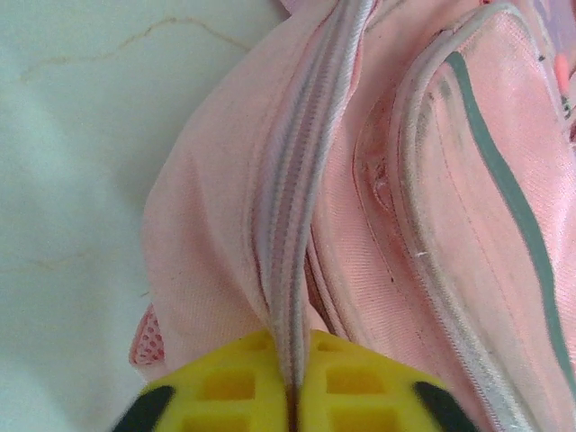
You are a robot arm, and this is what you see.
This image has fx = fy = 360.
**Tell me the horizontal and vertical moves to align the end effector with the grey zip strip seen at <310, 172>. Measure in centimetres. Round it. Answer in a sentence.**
Aligning the claw with the grey zip strip seen at <310, 172> in the tool frame takes 0 cm to the right and 5 cm up.

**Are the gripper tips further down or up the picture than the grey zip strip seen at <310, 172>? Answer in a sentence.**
The gripper tips are further down in the picture.

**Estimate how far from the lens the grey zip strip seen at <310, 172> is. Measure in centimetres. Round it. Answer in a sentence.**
The camera is separated from the grey zip strip seen at <310, 172> by 7 cm.

